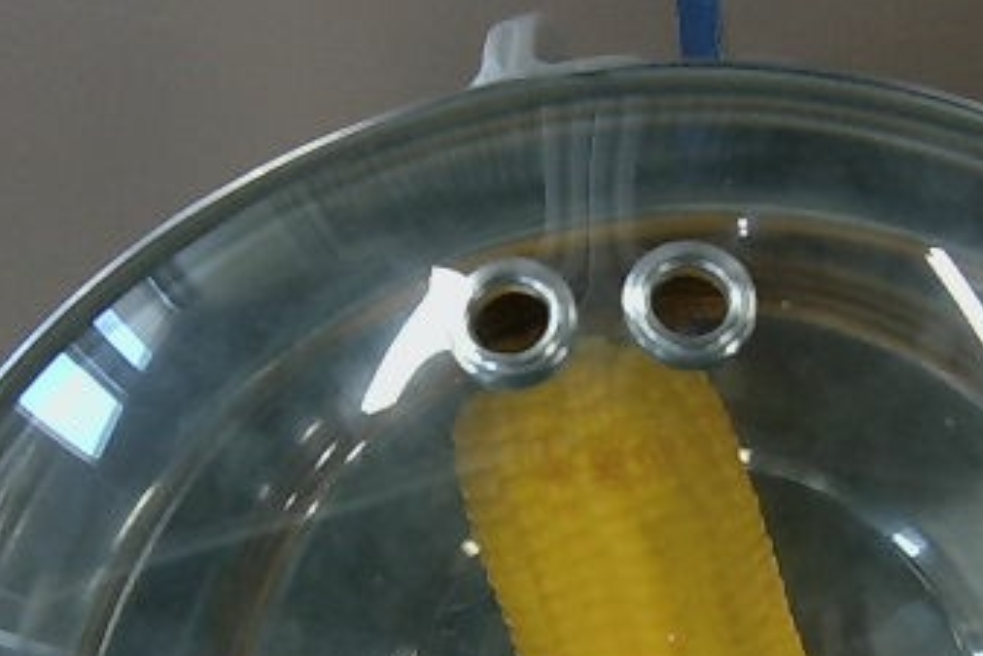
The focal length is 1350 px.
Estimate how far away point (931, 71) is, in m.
0.312
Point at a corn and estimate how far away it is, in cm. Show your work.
Location: (611, 502)
Opposite edges: (507, 623), (769, 541)
Span in the image = sqrt((769 - 507)**2 + (623 - 541)**2) = 275 px
True span ~ 4.8 cm
Distance = focal length * true span / span in the image = 1350 * 4.8 / 275 = 23.6 cm
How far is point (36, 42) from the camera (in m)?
0.321
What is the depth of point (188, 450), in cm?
21.0
